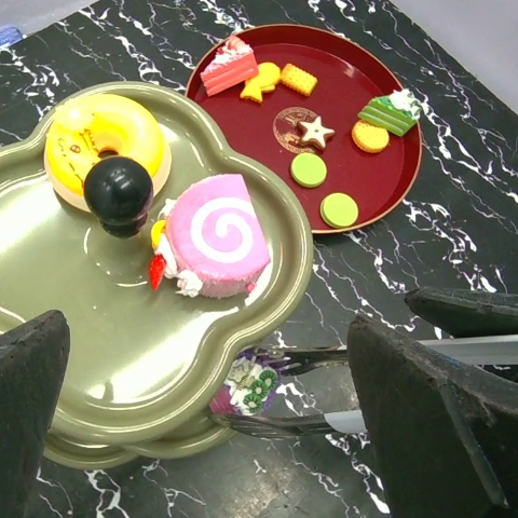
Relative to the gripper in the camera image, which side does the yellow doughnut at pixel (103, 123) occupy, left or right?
Left
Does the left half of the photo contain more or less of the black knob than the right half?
More
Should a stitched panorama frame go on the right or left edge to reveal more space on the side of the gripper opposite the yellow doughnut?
Right
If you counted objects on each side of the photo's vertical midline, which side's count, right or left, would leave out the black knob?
Right
